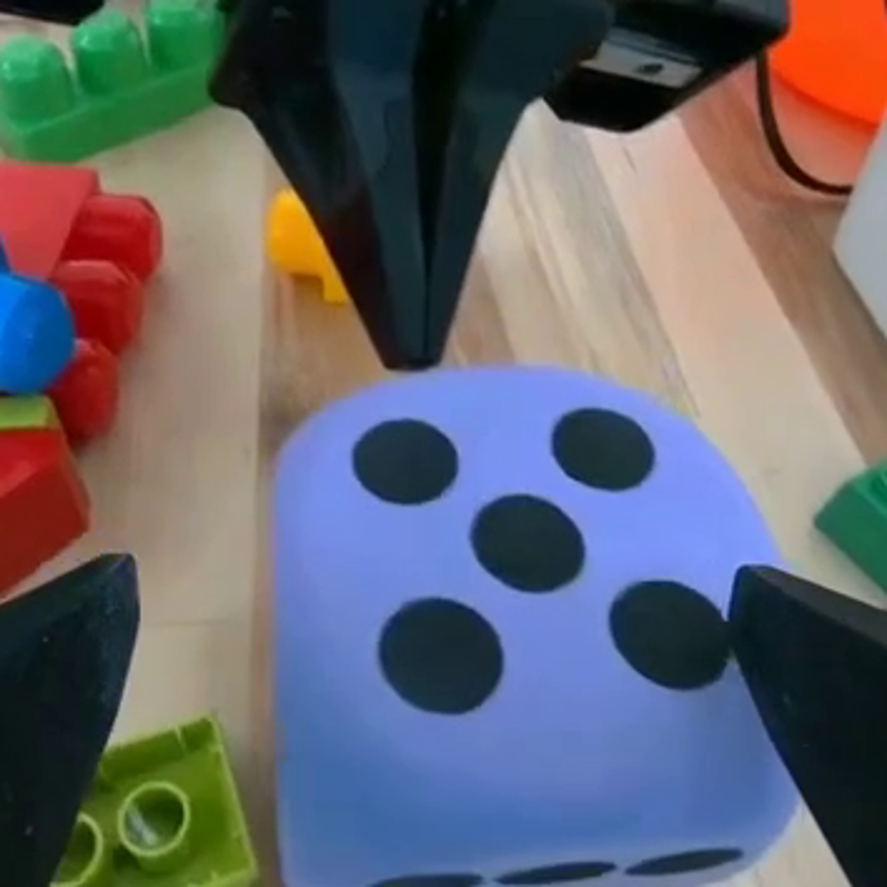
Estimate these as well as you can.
- For lining up with the purple die, which lateral direction is correct for the gripper?
- Right.
- Which vertical direction in the image should the gripper move in to line up with the purple die?
- Down.
